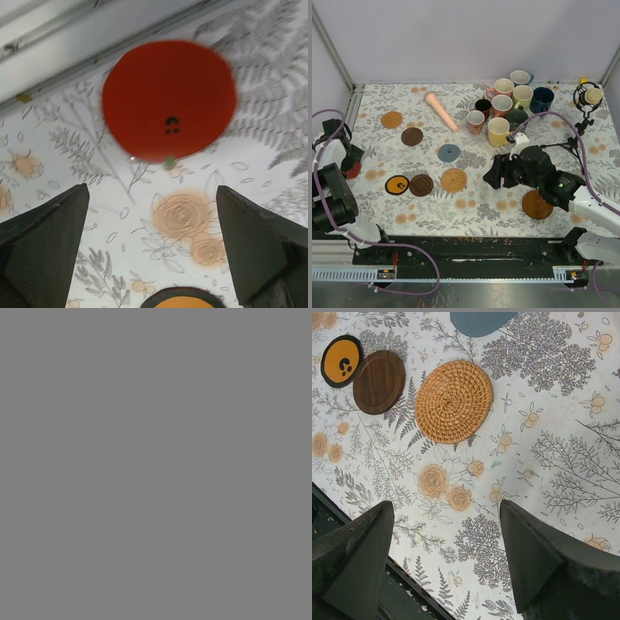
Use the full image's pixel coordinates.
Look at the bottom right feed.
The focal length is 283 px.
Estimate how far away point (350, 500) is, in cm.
39.8
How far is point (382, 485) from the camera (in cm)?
37.4
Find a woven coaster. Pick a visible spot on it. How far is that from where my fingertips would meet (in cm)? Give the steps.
Where the fingertips would meet: pixel (446, 506), depth ~ 14.9 cm
Woven coaster: pixel (453, 392), depth ~ 32.9 cm
Ahead = object depth - fingertip depth = 32.9 - 14.9 = 18.0 cm
Right of the fingertips ~ 0.8 cm
Down from the fingertips ~ -11.1 cm
Straight-line distance = sqrt(ahead**2 + right**2 + down**2) = sqrt(18.0**2 + 0.8**2 + (-11.1)**2) = 21.2 cm
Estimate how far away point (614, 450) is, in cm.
25.4
